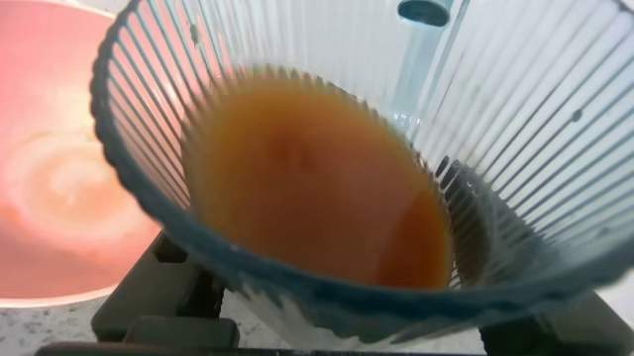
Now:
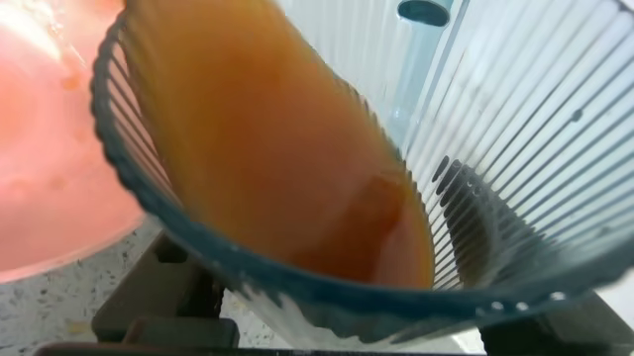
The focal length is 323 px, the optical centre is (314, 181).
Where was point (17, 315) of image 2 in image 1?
hidden
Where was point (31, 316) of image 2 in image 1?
hidden
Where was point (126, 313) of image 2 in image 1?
on the gripper
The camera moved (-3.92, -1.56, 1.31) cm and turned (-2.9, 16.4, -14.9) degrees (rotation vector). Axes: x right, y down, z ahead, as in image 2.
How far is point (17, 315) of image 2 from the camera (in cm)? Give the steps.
In image 1: hidden, so can't triangulate
Depth by eye ~ 13.3 cm
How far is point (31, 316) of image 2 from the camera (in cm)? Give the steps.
In image 1: hidden, so can't triangulate
Depth by eye ~ 13.7 cm
